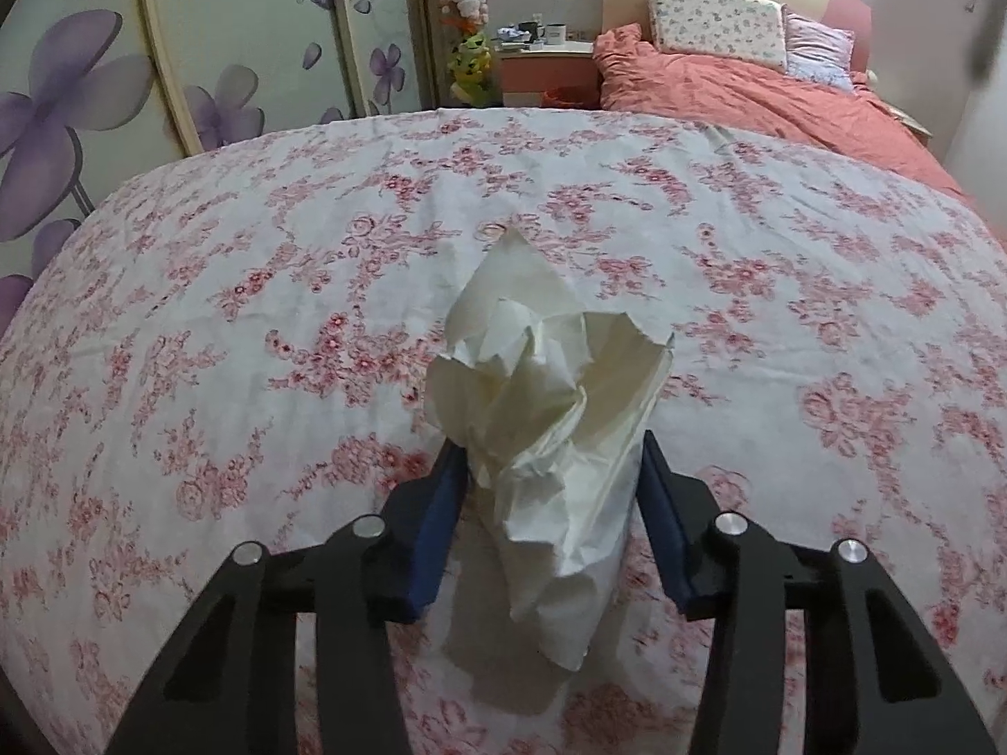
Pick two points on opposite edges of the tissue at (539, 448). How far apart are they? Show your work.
Real size ≈ 5.6 cm
Edge pixels: (434, 423), (639, 473)
Size in the image = √((639 − 434)² + (473 − 423)²) = 211 px
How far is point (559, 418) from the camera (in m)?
0.097
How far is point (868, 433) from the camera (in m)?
0.134
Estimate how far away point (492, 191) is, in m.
0.232
